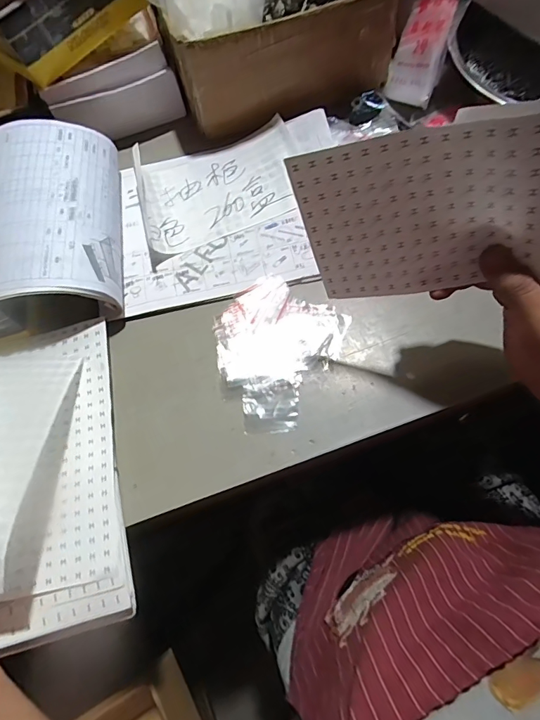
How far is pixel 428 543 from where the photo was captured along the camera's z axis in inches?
14.87

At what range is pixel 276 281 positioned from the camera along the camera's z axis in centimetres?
44.4

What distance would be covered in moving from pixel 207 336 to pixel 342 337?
135 mm

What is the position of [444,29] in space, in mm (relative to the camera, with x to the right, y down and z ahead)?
(204, -386, 483)

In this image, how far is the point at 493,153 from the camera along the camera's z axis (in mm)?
243

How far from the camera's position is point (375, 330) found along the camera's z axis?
1.399 ft

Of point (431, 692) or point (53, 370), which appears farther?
point (53, 370)

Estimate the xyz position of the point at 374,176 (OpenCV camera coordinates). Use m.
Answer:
(0.069, -0.122, 0.279)

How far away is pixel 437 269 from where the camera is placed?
32.3 centimetres

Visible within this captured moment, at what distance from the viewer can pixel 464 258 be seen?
31.3cm

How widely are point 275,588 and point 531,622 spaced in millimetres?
343

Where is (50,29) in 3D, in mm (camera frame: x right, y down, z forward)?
(-237, -358, 445)

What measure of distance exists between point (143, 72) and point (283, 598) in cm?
65.3

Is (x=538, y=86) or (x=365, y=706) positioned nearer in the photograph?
(x=365, y=706)

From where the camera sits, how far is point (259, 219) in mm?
492

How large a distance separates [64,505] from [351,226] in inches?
12.97

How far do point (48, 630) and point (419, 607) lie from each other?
28.4cm

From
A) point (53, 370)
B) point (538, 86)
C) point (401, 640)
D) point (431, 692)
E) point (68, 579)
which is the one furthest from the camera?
point (538, 86)

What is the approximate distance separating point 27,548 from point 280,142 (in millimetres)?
499

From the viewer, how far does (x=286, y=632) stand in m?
0.519

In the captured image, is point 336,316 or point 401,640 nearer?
point 401,640

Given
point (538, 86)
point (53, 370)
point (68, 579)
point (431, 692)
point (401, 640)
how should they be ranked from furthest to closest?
point (538, 86) → point (53, 370) → point (68, 579) → point (401, 640) → point (431, 692)

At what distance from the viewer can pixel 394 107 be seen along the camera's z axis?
20.87 inches
